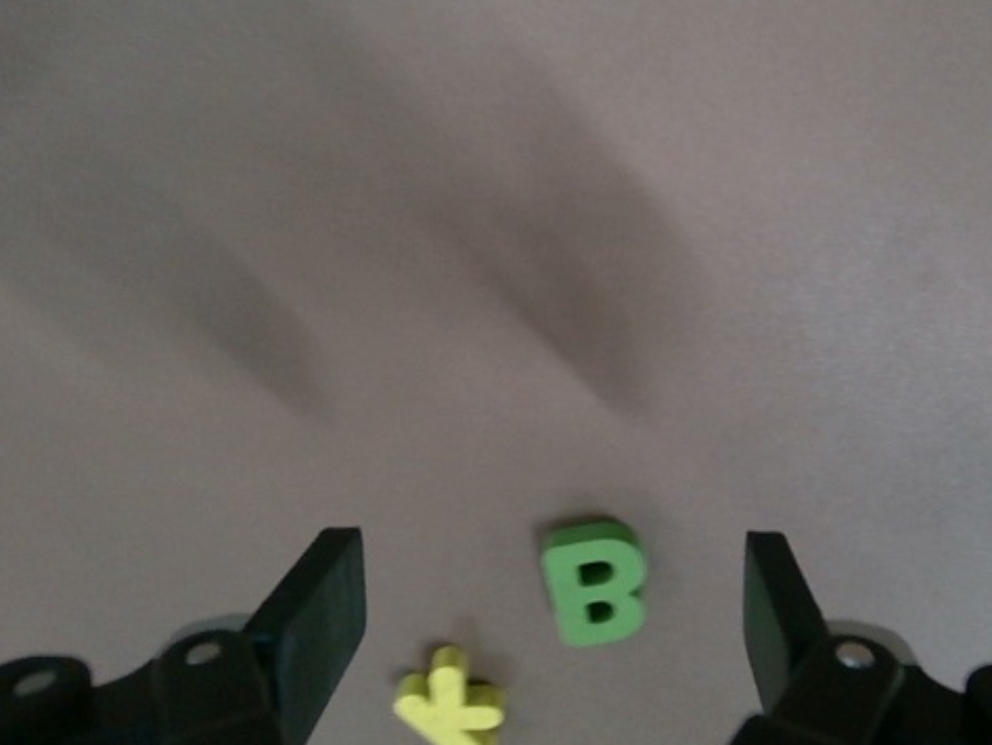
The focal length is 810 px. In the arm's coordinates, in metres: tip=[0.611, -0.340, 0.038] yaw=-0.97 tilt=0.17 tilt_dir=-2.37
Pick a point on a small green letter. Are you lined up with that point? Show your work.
Small green letter: pixel (593, 566)
Where the gripper would land: (557, 483)
Gap right in the image ≈ 0.009 m
Gap up in the image ≈ -0.023 m
Image right, in the arm's axes = (cos(yaw), sin(yaw)) = (cos(-0.97), sin(-0.97)) = (0.565, -0.825)
Image up, in the arm's axes = (-sin(yaw), cos(yaw)) = (0.825, 0.565)
Move = gap right · image right + gap up · image up = 0.009 · (0.565, -0.825) + (-0.023) · (0.825, 0.565) = (-0.014, -0.020) m
New position = tip + move = (0.611, -0.340) + (-0.014, -0.020) = (0.597, -0.360) m
Distance to move = √((-0.014)² + (-0.020)²) = 0.024 m
Lined up (within 0.02 m)? 0.024 ≥ 0.02, so no
